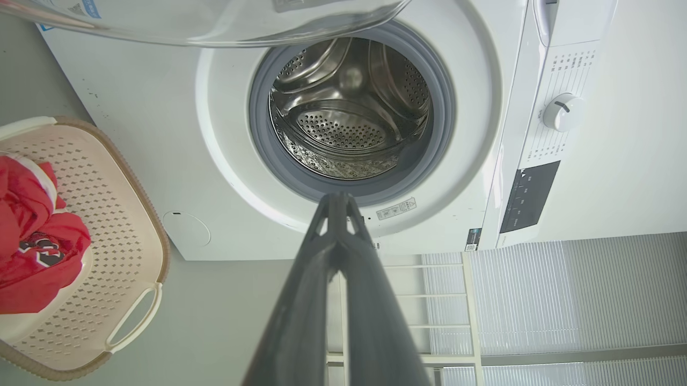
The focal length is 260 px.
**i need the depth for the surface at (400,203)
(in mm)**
535 mm

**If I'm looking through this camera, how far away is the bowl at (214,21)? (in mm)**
364 mm

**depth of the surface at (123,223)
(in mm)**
443 mm

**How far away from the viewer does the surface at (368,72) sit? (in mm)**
759 mm

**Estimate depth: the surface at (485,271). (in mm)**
1970 mm

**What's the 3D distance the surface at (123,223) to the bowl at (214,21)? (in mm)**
366 mm

